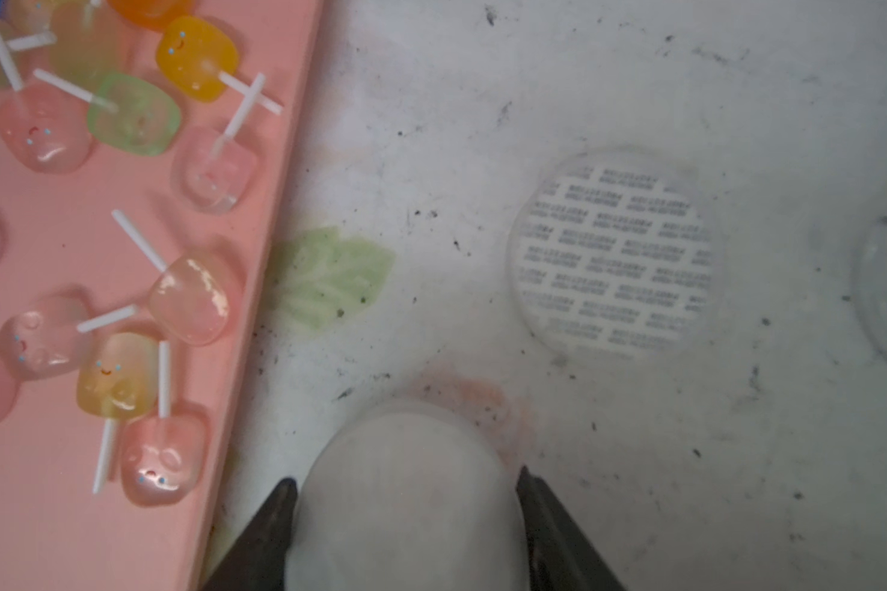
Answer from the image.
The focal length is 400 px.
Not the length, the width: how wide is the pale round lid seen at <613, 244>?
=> ~5.9cm
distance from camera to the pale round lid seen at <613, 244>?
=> ~11.3cm
